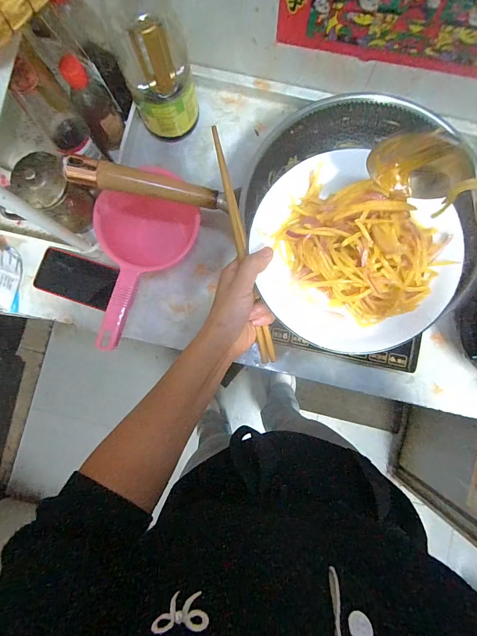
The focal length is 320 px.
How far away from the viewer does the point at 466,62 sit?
0.445 meters

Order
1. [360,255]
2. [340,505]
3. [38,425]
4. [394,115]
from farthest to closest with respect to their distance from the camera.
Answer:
[38,425] → [394,115] → [340,505] → [360,255]

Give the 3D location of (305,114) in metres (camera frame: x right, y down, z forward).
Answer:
(0.092, -0.277, 0.429)

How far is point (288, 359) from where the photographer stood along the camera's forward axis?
54.5 centimetres

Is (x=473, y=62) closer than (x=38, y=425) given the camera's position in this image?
Yes

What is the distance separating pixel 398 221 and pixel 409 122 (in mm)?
270

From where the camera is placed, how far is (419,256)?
0.932 feet

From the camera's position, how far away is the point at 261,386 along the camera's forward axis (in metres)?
1.258

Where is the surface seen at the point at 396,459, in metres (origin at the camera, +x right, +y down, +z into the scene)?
(0.603, 0.538, 1.201)

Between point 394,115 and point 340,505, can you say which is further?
point 394,115

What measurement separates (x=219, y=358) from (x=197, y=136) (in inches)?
18.13

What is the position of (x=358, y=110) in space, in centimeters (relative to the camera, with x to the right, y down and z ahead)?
(16.8, -29.2, 44.3)

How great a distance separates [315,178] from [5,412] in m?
1.598

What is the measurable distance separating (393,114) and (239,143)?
261mm

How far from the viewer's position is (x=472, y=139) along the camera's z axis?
1.812ft

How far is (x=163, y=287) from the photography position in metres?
0.556

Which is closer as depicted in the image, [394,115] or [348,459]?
[348,459]

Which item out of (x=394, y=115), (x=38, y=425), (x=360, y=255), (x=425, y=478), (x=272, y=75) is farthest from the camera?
(x=38, y=425)

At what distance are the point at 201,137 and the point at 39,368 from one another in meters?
1.145

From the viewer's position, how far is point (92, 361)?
1.330 metres

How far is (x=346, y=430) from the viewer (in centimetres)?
122.1

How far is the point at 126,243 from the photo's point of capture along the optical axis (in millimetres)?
519

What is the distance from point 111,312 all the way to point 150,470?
24.7 centimetres
